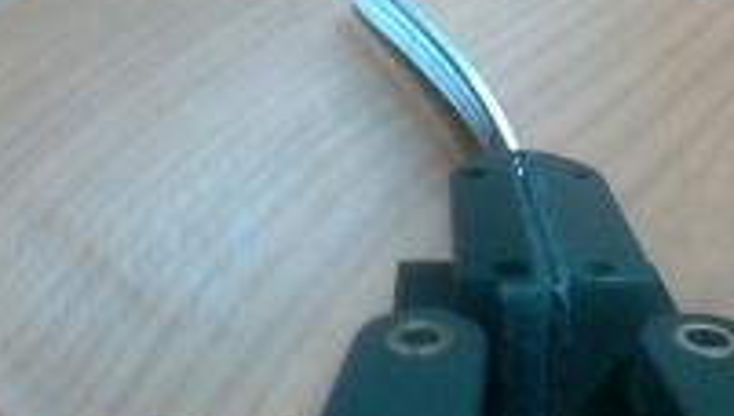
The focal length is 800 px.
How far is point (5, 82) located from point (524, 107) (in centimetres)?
9.2

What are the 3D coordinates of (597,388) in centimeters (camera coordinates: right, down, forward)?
(2.6, 2.0, 8.4)

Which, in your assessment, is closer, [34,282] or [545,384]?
[545,384]

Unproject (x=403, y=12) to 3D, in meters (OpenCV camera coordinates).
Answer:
(0.007, -0.036, 0.155)

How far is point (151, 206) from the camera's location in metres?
0.142

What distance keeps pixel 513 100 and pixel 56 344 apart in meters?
0.093

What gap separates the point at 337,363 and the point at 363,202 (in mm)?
30

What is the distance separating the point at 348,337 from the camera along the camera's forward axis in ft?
0.454

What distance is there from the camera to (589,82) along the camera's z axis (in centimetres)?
16.0

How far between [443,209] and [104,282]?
6.0 cm

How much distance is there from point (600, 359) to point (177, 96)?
3.72 inches

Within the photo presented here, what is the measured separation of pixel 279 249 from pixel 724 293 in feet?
0.284

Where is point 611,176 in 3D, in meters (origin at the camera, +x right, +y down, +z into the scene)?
(0.048, -0.006, 0.154)

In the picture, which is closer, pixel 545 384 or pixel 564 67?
pixel 545 384

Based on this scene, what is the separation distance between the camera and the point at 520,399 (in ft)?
0.277

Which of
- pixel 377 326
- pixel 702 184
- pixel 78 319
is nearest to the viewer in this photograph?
pixel 377 326

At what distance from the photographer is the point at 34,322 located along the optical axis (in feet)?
0.438

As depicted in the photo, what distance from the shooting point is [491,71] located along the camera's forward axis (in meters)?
0.158

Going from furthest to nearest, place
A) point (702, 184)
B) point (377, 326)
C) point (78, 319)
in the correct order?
point (702, 184)
point (78, 319)
point (377, 326)

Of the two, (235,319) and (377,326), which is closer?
(377,326)

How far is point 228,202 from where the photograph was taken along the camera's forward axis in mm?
144

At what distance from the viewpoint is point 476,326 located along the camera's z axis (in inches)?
3.16

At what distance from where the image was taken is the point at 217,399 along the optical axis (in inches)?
5.22
